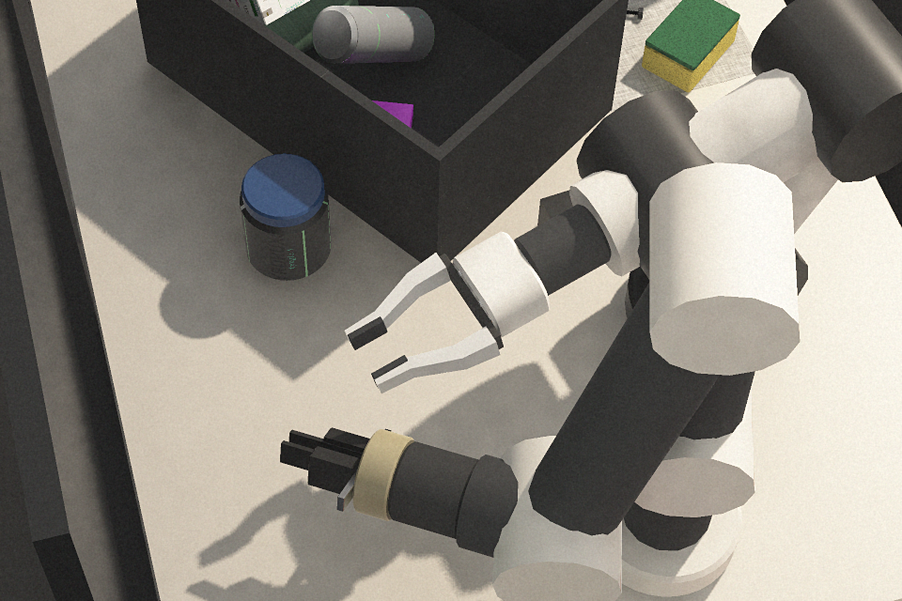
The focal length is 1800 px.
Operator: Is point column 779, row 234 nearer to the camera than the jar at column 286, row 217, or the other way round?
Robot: point column 779, row 234
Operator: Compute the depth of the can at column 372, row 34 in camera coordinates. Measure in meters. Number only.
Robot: 1.66
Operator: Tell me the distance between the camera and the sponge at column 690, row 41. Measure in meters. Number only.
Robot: 1.75
